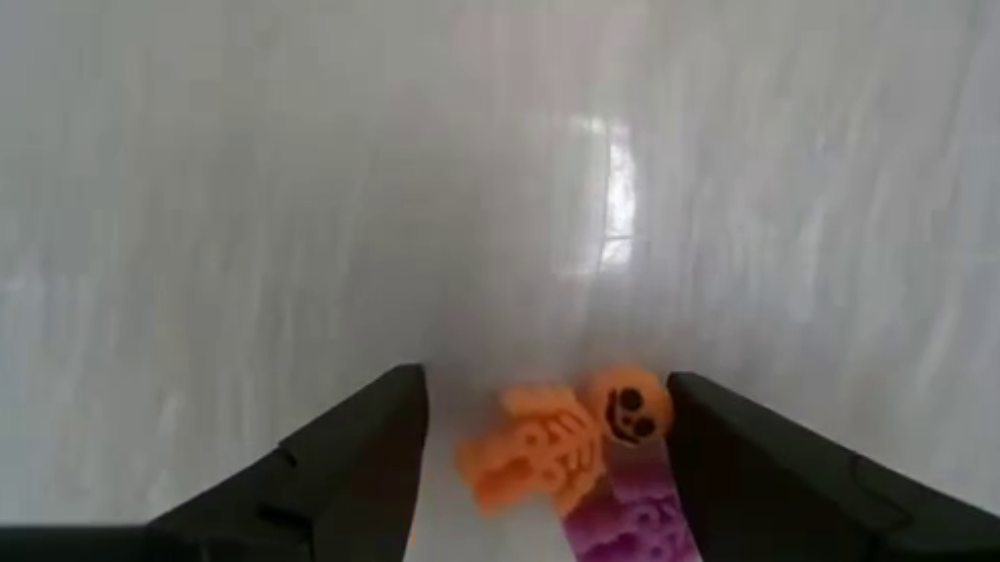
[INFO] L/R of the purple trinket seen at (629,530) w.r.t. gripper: right
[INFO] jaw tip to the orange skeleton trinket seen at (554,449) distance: 1 centimetre
